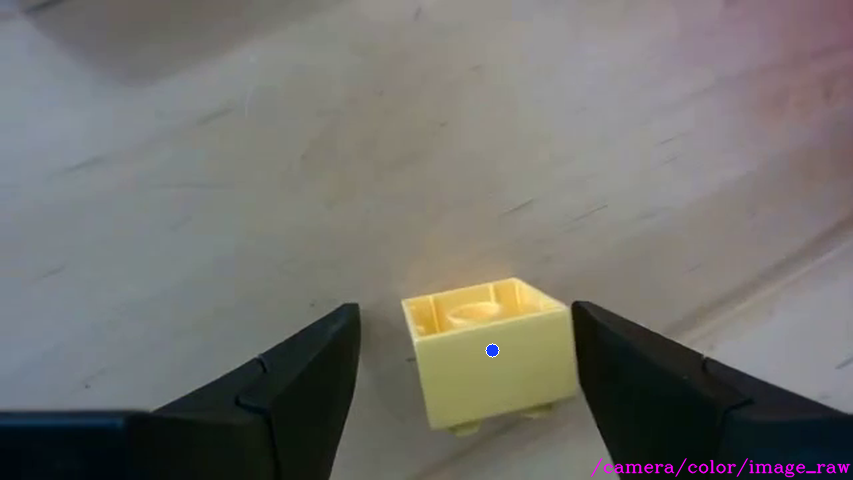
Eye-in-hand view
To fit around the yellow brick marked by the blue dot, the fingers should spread 31 millimetres.
